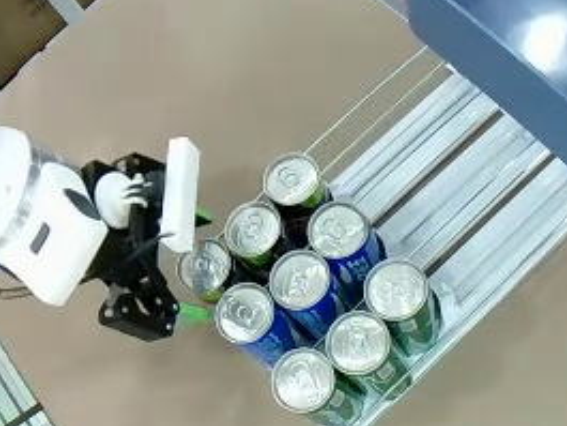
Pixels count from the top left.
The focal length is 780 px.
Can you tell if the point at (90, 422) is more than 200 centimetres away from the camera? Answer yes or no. No
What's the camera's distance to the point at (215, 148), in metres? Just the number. 0.873
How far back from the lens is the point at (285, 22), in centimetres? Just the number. 91.6
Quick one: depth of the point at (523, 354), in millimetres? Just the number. 690
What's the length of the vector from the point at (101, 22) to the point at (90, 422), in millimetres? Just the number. 520
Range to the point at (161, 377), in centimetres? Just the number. 78.7
